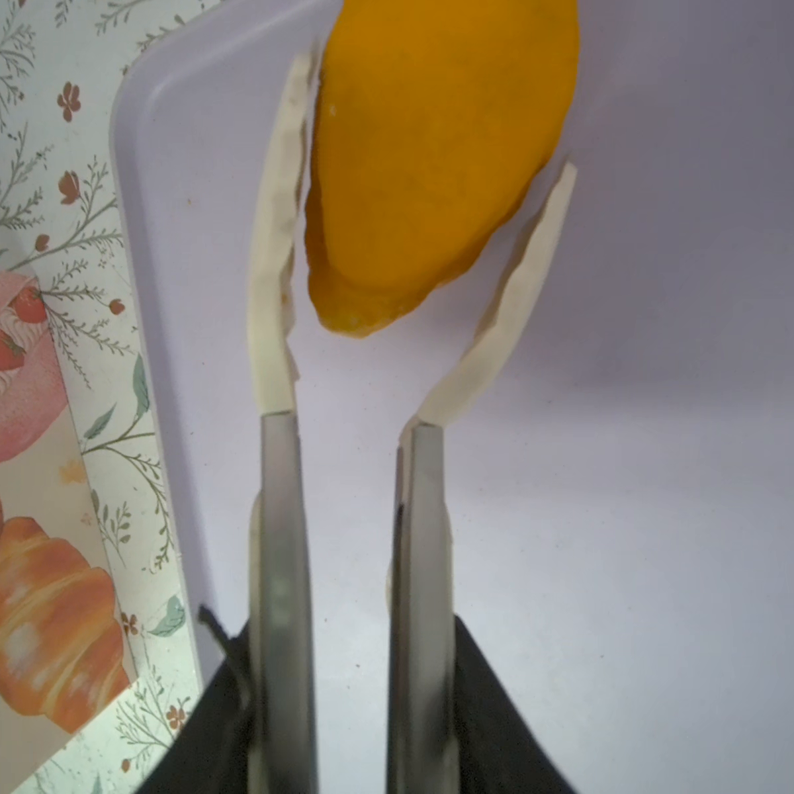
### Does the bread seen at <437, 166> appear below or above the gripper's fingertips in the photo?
above

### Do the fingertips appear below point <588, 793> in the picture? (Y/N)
N

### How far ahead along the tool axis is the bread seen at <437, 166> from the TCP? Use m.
0.060

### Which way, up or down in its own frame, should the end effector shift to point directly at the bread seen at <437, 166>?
up

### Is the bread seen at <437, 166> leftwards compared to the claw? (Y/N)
N

